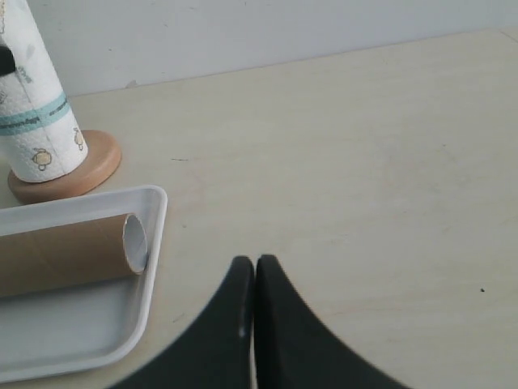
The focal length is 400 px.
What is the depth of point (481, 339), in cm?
25.9
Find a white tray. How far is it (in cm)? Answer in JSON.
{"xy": [73, 325], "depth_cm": 31.5}
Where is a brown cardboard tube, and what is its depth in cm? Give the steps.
Position in the image: (65, 255)
Endpoints: (65, 225), (76, 285)
Span in the image = √((76 - 65)² + (285 - 225)²) = 61 px
Actual span ≈ 4.9 cm
Depth = focal length · actual span / span in the image = 400 · 4.9 / 61 = 32.1 cm
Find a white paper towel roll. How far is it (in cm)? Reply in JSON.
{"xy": [31, 104], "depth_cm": 38.7}
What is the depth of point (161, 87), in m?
0.656
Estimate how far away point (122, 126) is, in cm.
56.7
